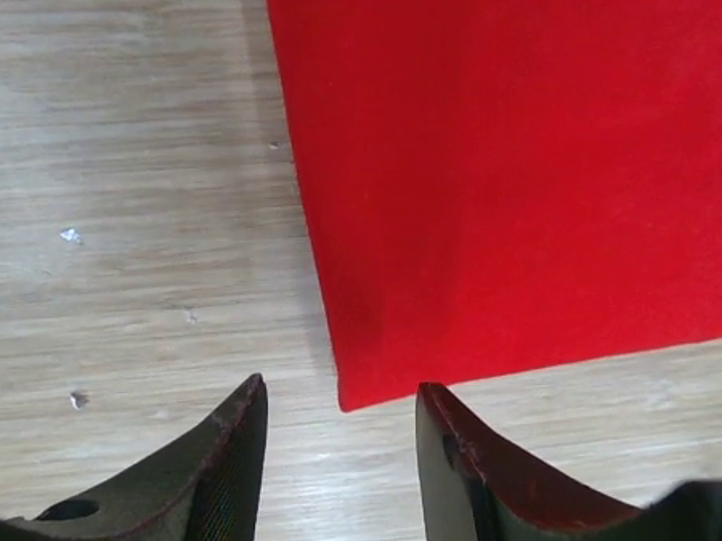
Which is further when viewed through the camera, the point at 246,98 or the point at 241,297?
the point at 241,297

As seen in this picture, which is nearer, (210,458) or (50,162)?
(210,458)

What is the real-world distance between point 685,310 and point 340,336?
112mm

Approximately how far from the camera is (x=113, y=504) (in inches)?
2.87

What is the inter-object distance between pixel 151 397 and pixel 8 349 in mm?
41

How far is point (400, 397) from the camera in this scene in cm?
19.9

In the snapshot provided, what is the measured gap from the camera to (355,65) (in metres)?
0.15

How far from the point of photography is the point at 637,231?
0.19 meters

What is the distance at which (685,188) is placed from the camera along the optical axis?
183mm

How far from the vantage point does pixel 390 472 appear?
21.7cm

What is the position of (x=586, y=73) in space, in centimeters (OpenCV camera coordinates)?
(5.7, -4.9, 16.1)

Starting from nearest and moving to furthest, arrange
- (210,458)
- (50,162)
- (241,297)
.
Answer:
(210,458), (50,162), (241,297)

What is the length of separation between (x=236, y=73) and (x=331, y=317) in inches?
2.78

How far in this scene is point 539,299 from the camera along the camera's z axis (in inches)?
7.52

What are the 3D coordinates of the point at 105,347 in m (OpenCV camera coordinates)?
(-0.073, 0.022, 0.178)

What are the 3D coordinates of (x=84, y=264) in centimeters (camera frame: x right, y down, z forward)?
(-7.3, -0.2, 16.6)

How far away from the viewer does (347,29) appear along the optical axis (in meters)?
0.15

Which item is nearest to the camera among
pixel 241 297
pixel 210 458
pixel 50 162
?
pixel 210 458

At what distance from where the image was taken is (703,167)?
0.593 ft

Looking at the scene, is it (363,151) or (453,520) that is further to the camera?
(363,151)

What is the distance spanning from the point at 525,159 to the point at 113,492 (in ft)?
0.44

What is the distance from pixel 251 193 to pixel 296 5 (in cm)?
4.6

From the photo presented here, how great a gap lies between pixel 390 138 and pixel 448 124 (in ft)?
0.05
